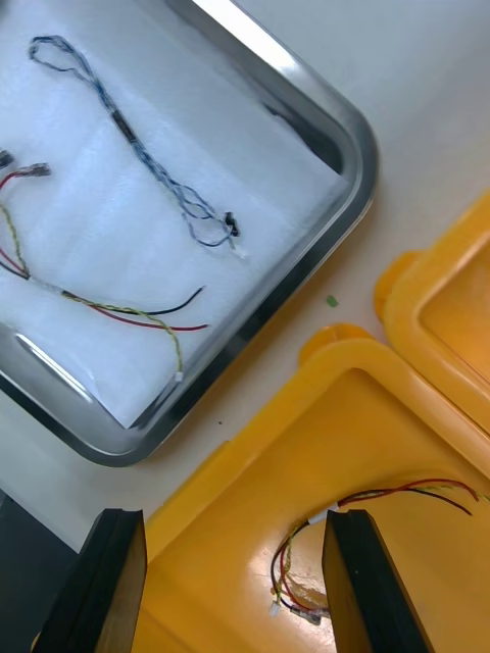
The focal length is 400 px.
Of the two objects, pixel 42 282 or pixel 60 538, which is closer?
pixel 42 282

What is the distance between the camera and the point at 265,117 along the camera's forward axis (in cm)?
22.6

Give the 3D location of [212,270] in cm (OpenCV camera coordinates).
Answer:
(-1.4, -3.4, 24.7)

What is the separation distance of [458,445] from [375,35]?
0.713ft

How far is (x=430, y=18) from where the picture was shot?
8.26 inches

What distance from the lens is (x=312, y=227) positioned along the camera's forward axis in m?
0.230

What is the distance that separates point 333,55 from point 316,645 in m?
0.398

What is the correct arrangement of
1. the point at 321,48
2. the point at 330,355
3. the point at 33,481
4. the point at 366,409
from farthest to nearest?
1. the point at 33,481
2. the point at 366,409
3. the point at 321,48
4. the point at 330,355

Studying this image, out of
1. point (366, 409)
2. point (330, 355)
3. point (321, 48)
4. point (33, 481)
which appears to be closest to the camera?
point (330, 355)

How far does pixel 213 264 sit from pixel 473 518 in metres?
0.236

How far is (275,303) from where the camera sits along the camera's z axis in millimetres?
222

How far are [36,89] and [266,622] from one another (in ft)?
1.316

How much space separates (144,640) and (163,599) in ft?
0.114

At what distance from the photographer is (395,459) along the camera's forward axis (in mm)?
260

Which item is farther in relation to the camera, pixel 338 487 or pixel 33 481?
pixel 33 481

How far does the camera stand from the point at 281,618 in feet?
0.984

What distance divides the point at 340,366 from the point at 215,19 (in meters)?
0.179

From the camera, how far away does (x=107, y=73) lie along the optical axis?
0.233 m

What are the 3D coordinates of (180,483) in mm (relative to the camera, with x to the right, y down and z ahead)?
(-41, 114, 293)

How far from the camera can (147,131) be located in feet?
0.776

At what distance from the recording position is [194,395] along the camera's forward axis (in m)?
0.244

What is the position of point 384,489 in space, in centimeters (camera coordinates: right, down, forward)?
(9.8, 10.8, 26.5)

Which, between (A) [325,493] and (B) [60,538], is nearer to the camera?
(A) [325,493]
